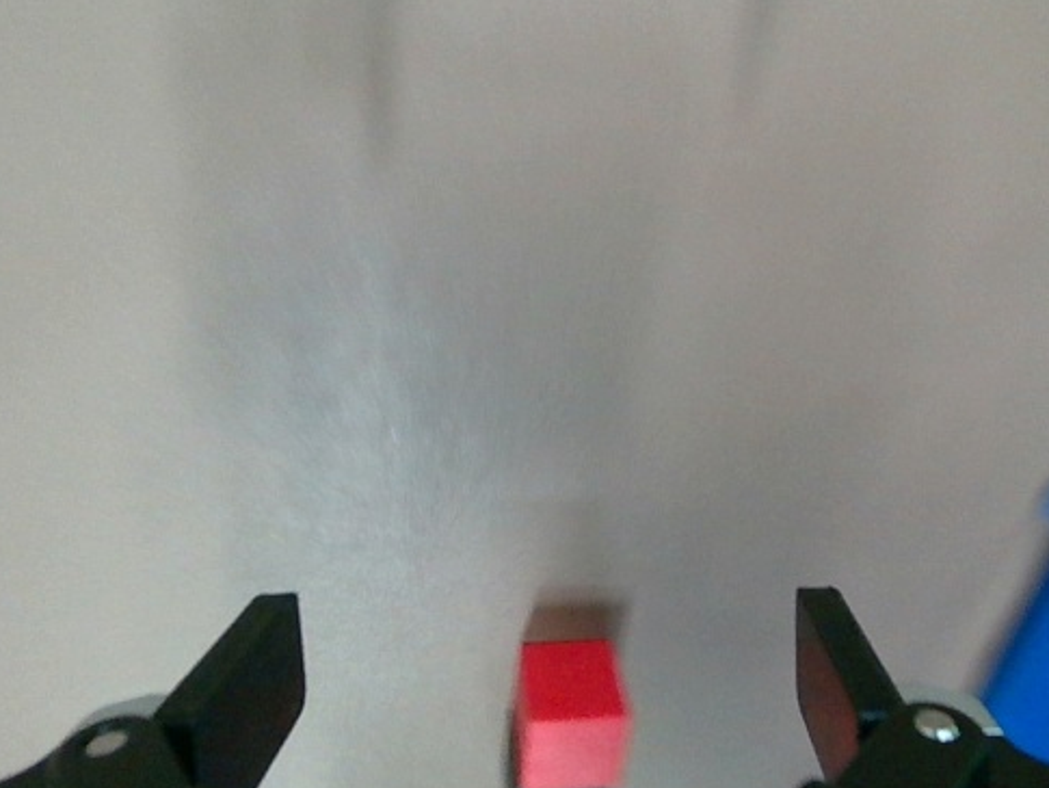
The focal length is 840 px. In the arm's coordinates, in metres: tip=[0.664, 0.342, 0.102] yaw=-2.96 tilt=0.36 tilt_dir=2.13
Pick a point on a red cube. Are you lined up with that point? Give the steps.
Red cube: at (572, 726)
Going straight down, the gripper lands at: (517, 340)
Offset right in the picture ~ 0.010 m
Offset up in the picture ~ -0.140 m
Picture right, in the arm's axes = (cos(yaw), sin(yaw)) = (cos(-2.96), sin(-2.96)) = (-0.984, -0.181)
Picture up, in the arm's axes = (-sin(yaw), cos(yaw)) = (0.181, -0.984)
Move = offset right * picture right + offset up * picture up = 0.010 * (-0.984, -0.181) + (-0.140) * (0.181, -0.984) = (-0.035, 0.136) m
New position = tip + move = (0.664, 0.342) + (-0.035, 0.136) = (0.629, 0.478) m
Distance to move = sqrt((-0.035)**2 + 0.136**2) = 0.140 m
Lined up (within 0.02 m)? 0.140 >= 0.02, so no
